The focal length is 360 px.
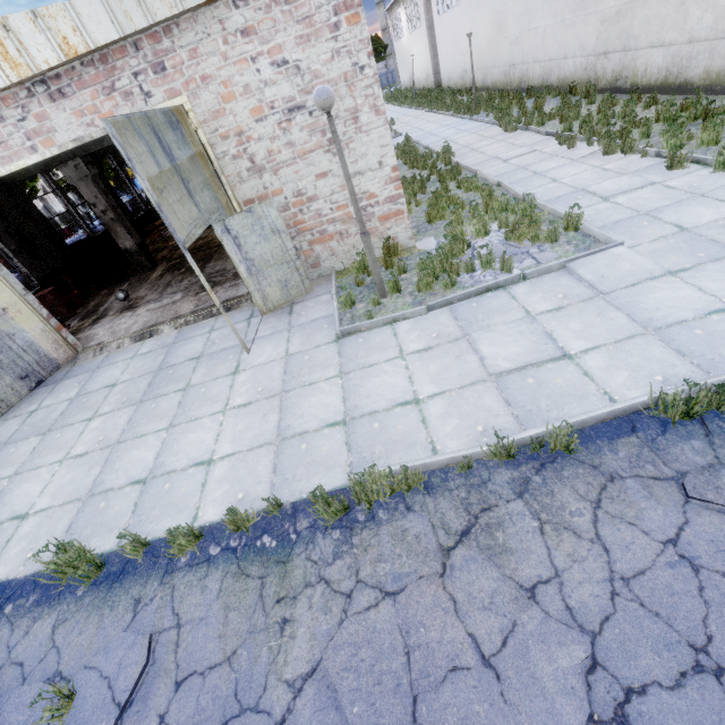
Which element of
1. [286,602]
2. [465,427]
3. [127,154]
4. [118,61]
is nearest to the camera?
[286,602]

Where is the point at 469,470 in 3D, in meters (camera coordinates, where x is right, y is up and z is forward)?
(1.13, -1.14, 3.82)

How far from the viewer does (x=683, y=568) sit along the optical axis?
271 centimetres

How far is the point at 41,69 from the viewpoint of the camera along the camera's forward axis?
598 centimetres

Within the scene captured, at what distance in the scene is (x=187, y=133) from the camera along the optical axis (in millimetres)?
6578

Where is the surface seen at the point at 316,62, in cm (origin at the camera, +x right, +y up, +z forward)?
(-82, 536, 649)

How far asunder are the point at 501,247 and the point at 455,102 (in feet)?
65.6

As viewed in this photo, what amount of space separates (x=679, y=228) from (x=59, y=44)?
1052cm

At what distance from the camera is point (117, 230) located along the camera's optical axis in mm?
12836

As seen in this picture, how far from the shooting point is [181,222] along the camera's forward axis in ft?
18.7

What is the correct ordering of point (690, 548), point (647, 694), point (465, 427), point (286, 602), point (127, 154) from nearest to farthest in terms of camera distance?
point (647, 694), point (690, 548), point (286, 602), point (465, 427), point (127, 154)

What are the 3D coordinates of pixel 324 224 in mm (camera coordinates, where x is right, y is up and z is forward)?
(-856, 3106, 8180)

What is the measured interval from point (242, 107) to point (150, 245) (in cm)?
1386

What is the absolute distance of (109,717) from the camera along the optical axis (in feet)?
9.91

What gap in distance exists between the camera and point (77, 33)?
5.78 metres

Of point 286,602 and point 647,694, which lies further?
point 286,602

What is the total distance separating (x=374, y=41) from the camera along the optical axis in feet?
214

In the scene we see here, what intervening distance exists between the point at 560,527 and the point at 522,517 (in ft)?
0.99

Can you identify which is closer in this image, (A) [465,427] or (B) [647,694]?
(B) [647,694]

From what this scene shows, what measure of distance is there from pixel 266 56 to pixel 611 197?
722cm

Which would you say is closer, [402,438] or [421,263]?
[402,438]

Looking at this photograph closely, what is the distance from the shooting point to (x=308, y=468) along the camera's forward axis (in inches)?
176

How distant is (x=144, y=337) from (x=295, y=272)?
456 centimetres
